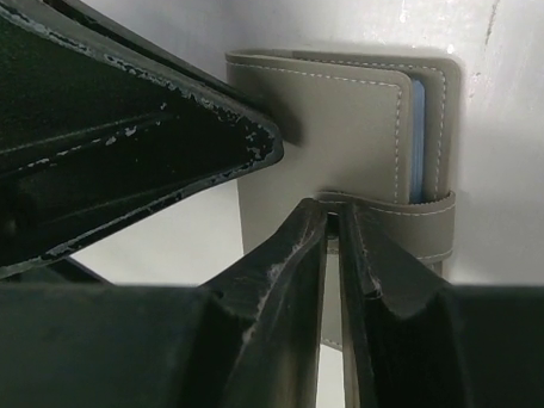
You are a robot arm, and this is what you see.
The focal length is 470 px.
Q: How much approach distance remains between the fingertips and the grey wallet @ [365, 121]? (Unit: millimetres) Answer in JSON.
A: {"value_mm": 16}
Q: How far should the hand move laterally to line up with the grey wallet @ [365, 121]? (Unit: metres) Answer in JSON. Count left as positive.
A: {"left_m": -0.010}
